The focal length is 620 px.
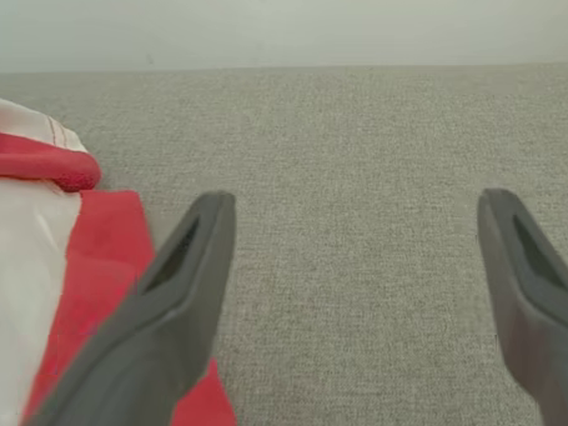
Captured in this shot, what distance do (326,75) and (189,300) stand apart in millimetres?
331

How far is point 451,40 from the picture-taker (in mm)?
535

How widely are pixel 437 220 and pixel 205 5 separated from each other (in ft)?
1.183

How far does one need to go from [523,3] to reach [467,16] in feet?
0.168

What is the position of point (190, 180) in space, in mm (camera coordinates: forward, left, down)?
(306, 45, -16)

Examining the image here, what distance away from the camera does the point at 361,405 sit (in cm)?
21.1

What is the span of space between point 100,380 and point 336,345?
0.160 m

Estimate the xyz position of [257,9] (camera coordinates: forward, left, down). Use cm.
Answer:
(53.9, 2.5, -18.2)

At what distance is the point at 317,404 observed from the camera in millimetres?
213

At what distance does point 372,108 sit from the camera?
13.88 inches

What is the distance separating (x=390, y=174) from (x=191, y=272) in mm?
219

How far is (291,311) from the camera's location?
24.1cm

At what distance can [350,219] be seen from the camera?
27.5 cm

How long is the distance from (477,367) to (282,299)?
0.077 m

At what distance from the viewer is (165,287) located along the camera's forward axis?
8.8cm

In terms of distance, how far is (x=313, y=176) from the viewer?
0.302m

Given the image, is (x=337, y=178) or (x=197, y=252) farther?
(x=337, y=178)

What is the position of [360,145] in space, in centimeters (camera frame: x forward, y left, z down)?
(32.0, -4.0, -3.5)

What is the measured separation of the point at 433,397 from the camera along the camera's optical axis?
209 millimetres
